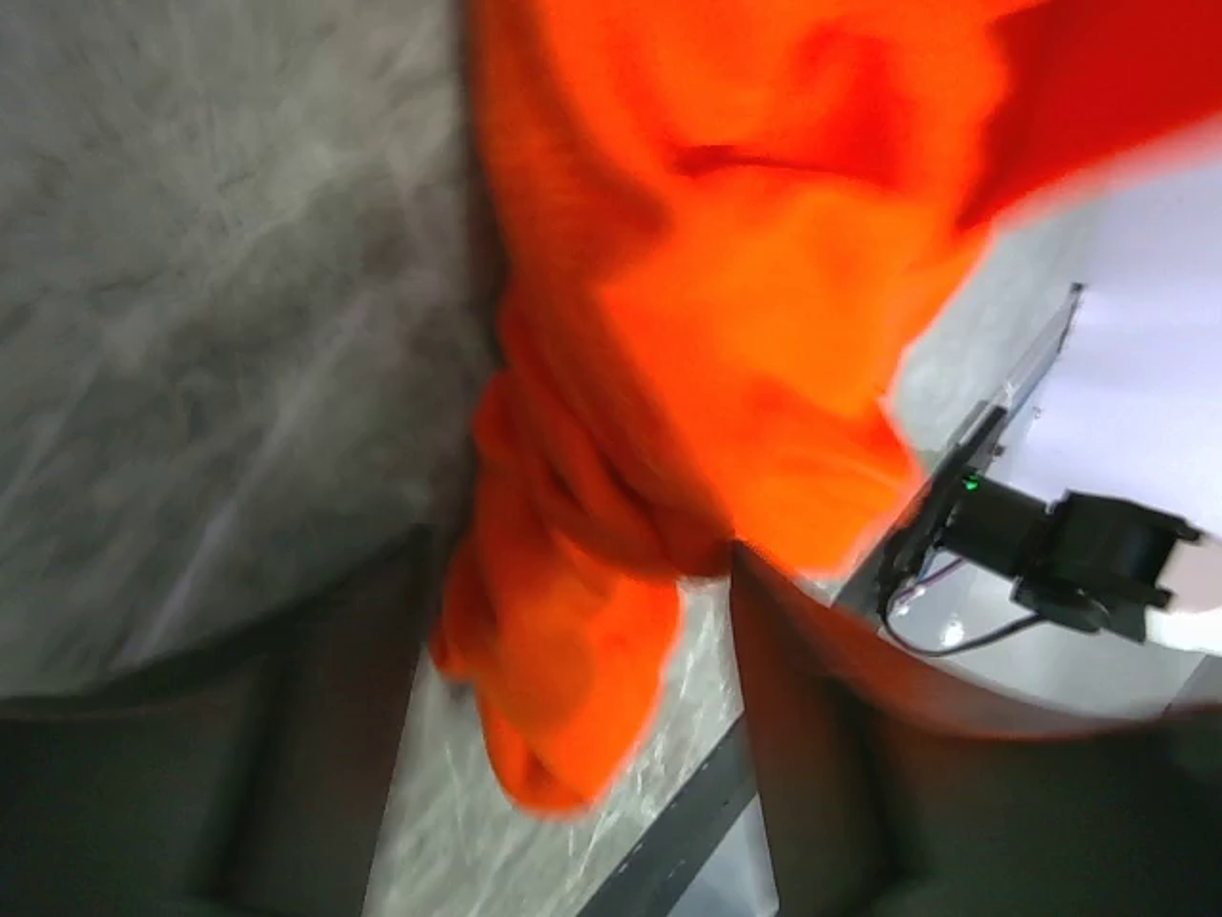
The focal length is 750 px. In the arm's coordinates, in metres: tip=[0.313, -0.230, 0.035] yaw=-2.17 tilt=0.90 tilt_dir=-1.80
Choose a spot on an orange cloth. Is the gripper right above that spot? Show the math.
Orange cloth: pixel (749, 191)
Going straight down, the gripper lands at: (578, 552)
Offset right in the picture ~ 0.024 m
Offset up in the picture ~ 0.068 m
Picture right, in the arm's axes = (cos(yaw), sin(yaw)) = (cos(-2.17), sin(-2.17)) = (-0.564, -0.826)
Picture up, in the arm's axes = (-sin(yaw), cos(yaw)) = (0.826, -0.564)
Move = offset right * picture right + offset up * picture up = 0.024 * (-0.564, -0.826) + 0.068 * (0.826, -0.564) = (0.043, -0.058) m
Target = tip + move = (0.313, -0.230) + (0.043, -0.058) = (0.356, -0.288) m
Distance to move = sqrt(0.043**2 + (-0.058)**2) = 0.072 m
Lined up (within 0.02 m)? 0.072 >= 0.02, so no
